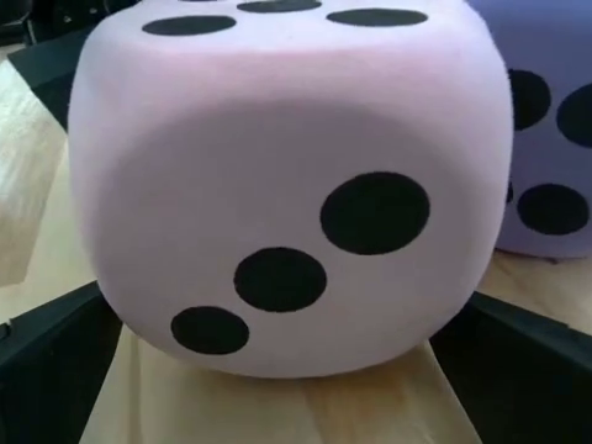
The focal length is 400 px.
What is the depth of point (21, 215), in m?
0.183
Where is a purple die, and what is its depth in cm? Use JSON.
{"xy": [565, 136], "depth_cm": 9.9}
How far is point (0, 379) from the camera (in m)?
0.059
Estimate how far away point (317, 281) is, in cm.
7.2
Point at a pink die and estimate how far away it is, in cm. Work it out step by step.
Location: (287, 185)
Endpoints: (72, 188), (507, 188)
Size in pixels = 507 - 72 = 435 px
Real size: about 7.1 cm
Distance from the camera = focal length * real size / size in pixels = 400 * 7.1 / 435 = 6.5 cm
